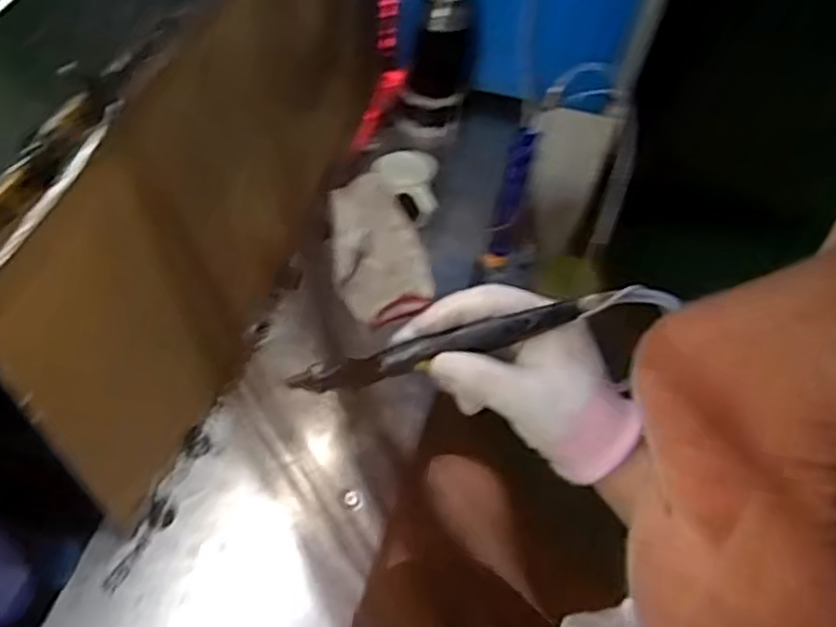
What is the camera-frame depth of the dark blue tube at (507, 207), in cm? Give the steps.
Opposite edges: (529, 125), (495, 271)
True size across the view ≈ 15.9 cm
Apparent size = √((529 - 495)² + (271 - 125)²) = 150 px
Focal length ≈ 720 px
Distance from the camera = focal length × true size / apparent size = 720 × 15.9 / 150 = 76.3 cm
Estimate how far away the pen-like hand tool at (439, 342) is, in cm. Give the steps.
Opposite edges: (288, 386), (589, 305)
True size across the view ≈ 15.7 cm
Apparent size = √((589 - 288)² + (386 - 305)²) = 312 px
Distance from the camera = focal length × true size / apparent size = 720 × 15.7 / 312 = 36.2 cm
